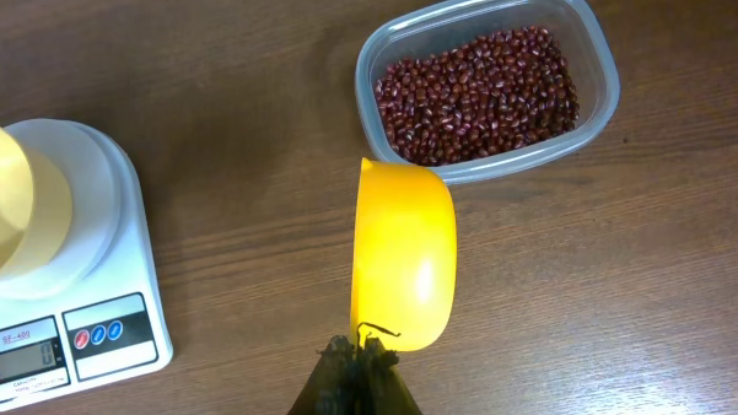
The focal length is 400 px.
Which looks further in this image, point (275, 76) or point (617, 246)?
point (275, 76)

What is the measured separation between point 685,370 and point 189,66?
0.465 metres

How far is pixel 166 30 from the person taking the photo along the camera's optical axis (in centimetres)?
36.4

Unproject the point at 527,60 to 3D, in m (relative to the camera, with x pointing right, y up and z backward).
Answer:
(0.113, 0.105, -0.287)

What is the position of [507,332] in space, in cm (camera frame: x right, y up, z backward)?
(10.4, -9.4, -30.0)

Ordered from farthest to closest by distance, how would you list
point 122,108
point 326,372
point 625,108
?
point 122,108
point 625,108
point 326,372

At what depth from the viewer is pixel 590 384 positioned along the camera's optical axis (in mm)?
291

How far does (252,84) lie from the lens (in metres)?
0.349

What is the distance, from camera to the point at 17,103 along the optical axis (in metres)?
0.362

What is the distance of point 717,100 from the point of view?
1.047ft

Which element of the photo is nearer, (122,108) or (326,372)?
(326,372)

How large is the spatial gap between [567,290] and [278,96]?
28.2cm

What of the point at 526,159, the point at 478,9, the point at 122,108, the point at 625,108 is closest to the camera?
the point at 526,159

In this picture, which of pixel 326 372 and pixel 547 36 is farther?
pixel 547 36

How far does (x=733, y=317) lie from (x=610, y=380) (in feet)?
0.326

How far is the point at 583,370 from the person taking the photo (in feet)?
0.960

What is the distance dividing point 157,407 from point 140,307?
0.268ft

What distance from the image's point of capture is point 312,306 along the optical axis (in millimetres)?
313

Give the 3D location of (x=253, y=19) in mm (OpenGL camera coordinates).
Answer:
(-105, 171, -360)

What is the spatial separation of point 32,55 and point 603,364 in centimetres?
56.1

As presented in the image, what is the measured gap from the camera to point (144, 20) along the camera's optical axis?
0.368 m

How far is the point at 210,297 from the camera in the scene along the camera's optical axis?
31.9 cm

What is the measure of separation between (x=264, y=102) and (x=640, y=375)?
0.362 metres
